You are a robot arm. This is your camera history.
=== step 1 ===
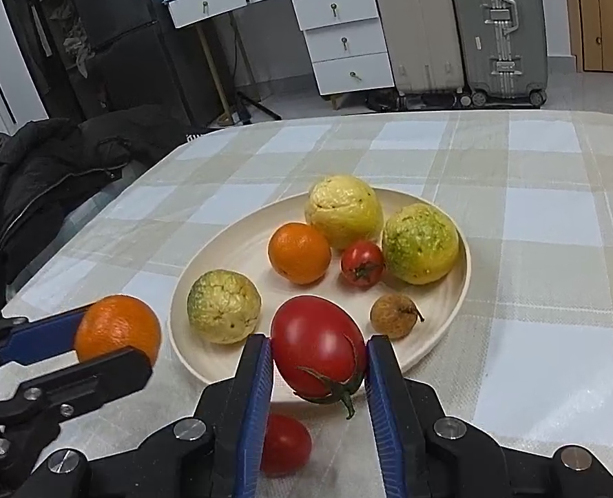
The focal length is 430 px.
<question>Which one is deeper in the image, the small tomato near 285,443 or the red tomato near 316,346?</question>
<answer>The small tomato</answer>
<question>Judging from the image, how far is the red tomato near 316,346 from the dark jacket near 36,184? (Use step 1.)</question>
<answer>31.2 in</answer>
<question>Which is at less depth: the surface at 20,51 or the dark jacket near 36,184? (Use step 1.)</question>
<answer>The dark jacket near 36,184</answer>
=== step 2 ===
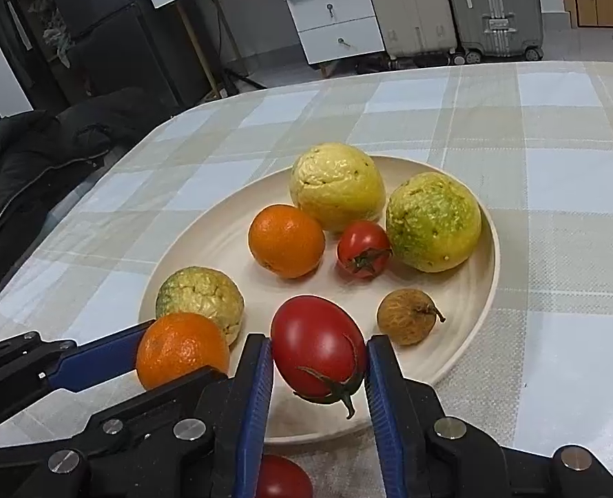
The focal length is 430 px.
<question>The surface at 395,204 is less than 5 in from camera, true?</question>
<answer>No</answer>
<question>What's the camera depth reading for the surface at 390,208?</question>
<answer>7.9 in</answer>
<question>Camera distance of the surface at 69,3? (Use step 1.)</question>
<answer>76.8 in</answer>
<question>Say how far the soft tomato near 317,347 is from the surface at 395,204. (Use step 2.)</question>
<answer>4.1 in</answer>
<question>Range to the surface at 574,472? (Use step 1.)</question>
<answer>2.3 in</answer>
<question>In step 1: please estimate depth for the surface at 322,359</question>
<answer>4.3 in</answer>
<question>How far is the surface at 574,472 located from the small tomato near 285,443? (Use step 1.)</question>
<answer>5.4 in</answer>
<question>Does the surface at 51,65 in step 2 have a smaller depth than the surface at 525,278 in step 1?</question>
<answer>No</answer>
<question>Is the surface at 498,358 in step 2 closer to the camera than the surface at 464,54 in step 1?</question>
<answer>Yes</answer>
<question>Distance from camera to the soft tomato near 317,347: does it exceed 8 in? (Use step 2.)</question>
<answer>No</answer>
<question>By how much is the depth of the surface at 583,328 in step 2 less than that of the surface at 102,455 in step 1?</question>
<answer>2.1 in</answer>
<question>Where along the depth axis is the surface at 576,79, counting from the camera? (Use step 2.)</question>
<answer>12.8 in</answer>
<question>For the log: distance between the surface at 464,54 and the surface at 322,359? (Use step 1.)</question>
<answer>65.5 in</answer>
